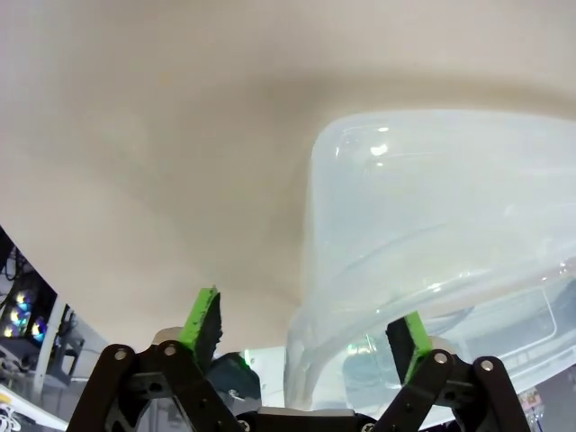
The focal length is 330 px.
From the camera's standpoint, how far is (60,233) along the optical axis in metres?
0.165

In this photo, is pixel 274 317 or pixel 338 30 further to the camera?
pixel 274 317

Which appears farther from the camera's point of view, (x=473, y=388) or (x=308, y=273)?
(x=308, y=273)

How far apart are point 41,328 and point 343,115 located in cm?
177.6

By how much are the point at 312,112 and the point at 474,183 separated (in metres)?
0.106

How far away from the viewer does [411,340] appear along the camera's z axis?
115 mm

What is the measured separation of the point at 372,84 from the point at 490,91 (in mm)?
64

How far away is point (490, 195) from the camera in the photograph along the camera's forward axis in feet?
0.572

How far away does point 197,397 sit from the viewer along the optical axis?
0.083 metres

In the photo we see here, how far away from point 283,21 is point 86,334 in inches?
97.85

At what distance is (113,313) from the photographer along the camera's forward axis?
0.741 feet

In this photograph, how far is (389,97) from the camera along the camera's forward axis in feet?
0.428

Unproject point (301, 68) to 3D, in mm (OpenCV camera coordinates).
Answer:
(5, -60, 120)

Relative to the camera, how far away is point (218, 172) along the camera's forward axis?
14.9 cm

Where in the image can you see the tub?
(433,225)

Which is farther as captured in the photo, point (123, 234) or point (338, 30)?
point (123, 234)

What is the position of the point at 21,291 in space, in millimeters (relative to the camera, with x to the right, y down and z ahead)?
(-1512, 399, 1372)

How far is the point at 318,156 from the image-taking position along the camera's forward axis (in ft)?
0.486
